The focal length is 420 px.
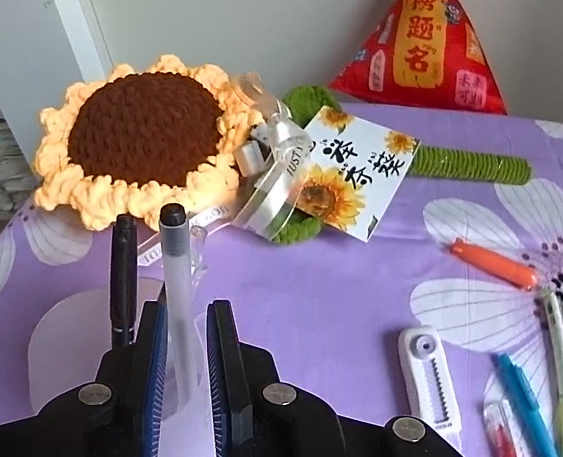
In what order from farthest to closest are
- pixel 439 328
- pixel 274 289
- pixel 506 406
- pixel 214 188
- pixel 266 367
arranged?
pixel 214 188 > pixel 274 289 > pixel 439 328 > pixel 506 406 > pixel 266 367

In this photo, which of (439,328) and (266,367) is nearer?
(266,367)

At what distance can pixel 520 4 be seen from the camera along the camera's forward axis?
0.466 metres

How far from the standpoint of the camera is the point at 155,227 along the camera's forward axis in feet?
0.885

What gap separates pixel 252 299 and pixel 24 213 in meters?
0.233

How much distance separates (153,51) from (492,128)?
20.19 inches

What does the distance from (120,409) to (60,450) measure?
0.017 metres

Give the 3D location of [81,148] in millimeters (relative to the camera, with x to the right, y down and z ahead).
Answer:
(-153, -62, 296)

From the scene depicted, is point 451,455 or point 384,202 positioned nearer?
point 451,455

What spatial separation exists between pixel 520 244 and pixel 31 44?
70.8cm

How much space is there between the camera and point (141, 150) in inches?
11.37

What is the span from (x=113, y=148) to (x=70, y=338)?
17.6cm

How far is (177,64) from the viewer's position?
15.24 inches

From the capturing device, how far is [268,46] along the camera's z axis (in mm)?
586

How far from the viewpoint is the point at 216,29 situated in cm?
57.5

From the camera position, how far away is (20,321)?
0.846ft

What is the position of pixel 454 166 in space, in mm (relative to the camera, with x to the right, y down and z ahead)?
(141, -47, 318)

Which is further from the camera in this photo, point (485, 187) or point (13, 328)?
point (485, 187)

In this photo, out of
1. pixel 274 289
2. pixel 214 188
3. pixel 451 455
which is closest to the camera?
pixel 451 455

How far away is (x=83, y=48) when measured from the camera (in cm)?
57.9

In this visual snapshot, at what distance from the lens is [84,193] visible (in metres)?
0.276

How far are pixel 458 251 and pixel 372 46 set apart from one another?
0.979 ft

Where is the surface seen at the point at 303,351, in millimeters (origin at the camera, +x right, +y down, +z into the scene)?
(15, 72, 243)
